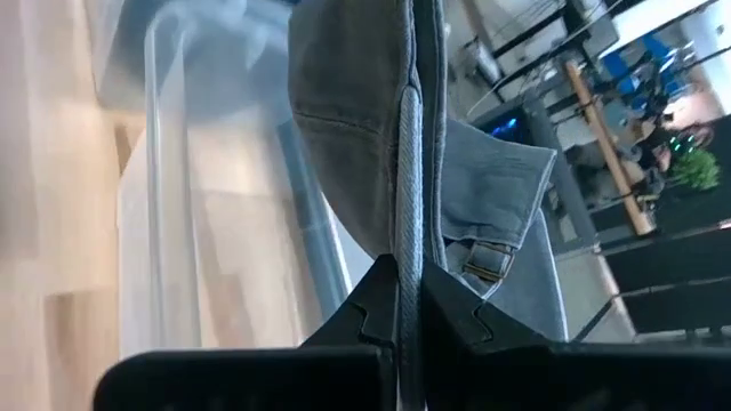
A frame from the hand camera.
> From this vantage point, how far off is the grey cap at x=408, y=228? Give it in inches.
~3.6 in.
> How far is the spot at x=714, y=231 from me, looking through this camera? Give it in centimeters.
~365.0 cm.
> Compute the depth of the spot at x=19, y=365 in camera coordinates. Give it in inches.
~7.6 in.
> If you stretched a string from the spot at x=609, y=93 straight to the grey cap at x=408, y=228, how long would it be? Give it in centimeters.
~326.5 cm.
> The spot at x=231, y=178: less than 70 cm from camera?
Yes.
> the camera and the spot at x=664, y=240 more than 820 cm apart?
No.
